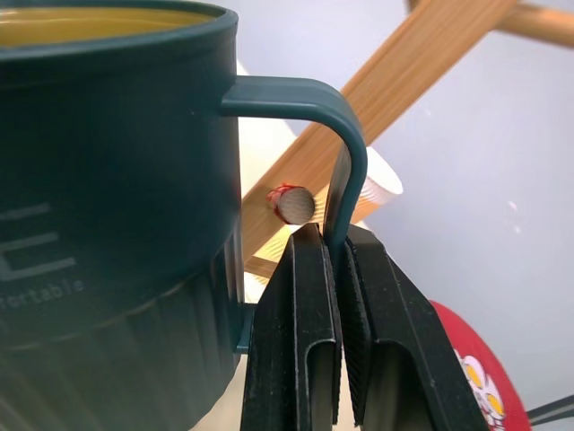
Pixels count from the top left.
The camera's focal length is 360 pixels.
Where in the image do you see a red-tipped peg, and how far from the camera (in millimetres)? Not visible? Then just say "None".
x=289, y=205, 151 millimetres

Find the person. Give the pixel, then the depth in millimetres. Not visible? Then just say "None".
None

